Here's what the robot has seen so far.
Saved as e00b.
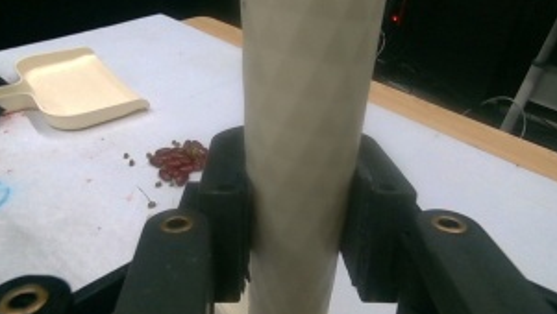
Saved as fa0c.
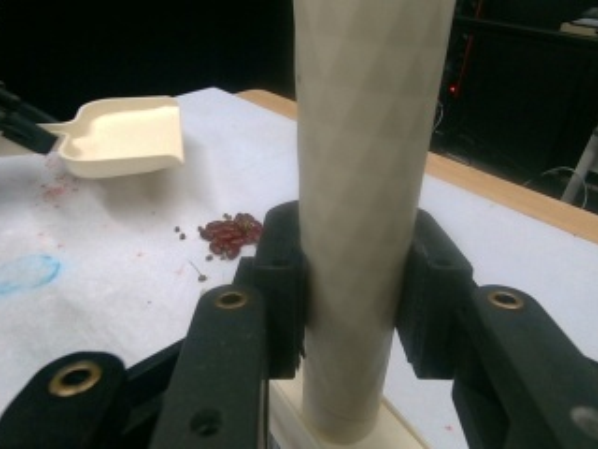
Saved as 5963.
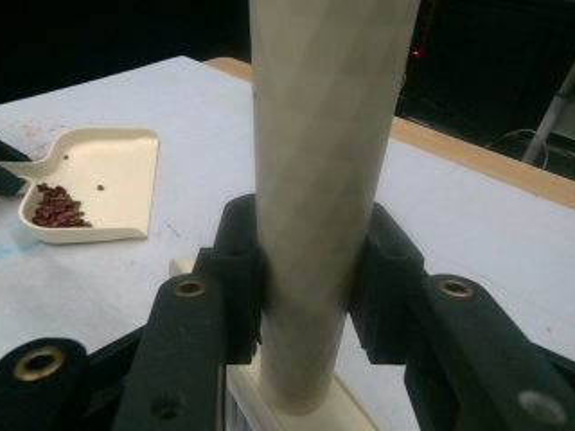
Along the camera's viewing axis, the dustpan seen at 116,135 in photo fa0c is 44 cm out.
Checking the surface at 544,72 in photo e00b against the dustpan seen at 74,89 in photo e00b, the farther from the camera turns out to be the surface at 544,72 in photo e00b.
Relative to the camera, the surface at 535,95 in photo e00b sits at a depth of 152 cm.
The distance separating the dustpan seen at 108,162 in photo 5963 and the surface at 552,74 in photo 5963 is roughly 160 cm.
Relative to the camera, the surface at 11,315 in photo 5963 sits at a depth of 26 cm.
